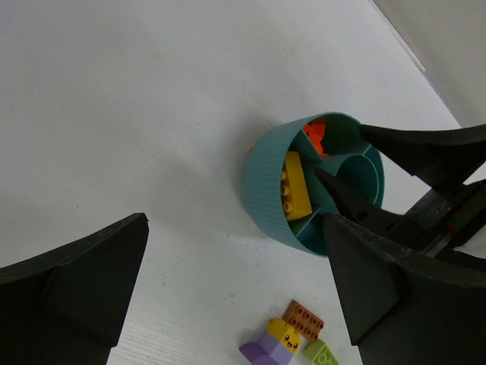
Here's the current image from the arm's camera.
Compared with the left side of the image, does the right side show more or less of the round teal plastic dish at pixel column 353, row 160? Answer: More
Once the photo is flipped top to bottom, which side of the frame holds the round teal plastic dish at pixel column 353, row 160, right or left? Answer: Right
